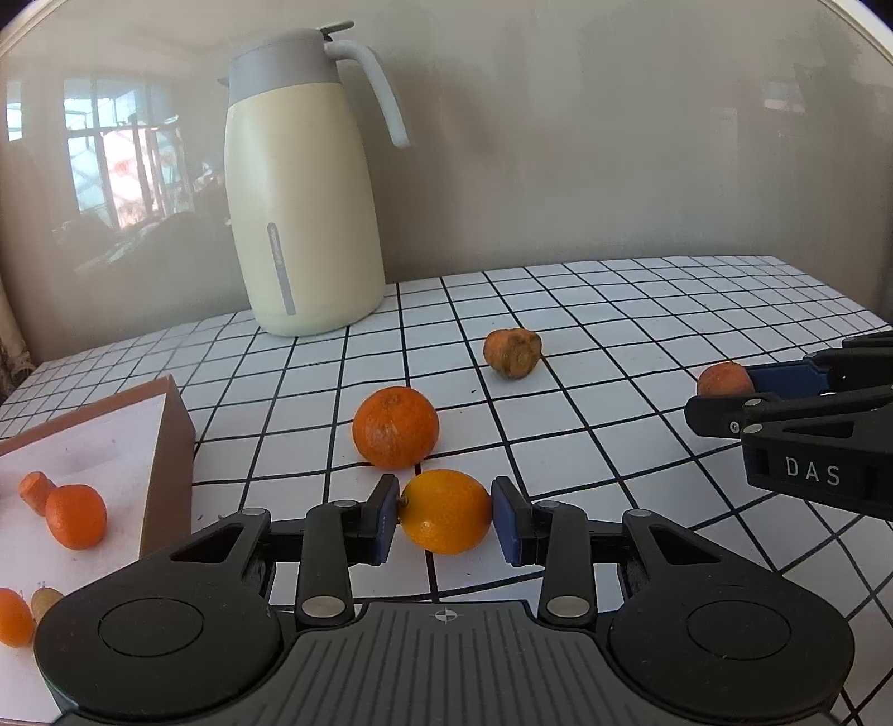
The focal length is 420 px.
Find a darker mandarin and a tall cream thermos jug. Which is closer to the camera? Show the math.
Darker mandarin: pixel (395, 428), depth: about 19.1 cm
Tall cream thermos jug: pixel (305, 213), depth: about 29.5 cm
Compare the depths: 19.1 < 29.5
Closer: darker mandarin
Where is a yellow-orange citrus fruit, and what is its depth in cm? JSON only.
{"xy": [447, 522], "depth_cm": 13.3}
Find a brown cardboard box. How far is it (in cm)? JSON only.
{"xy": [168, 447], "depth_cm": 17.9}
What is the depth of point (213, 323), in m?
0.412
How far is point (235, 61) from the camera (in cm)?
23.1
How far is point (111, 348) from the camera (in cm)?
39.7
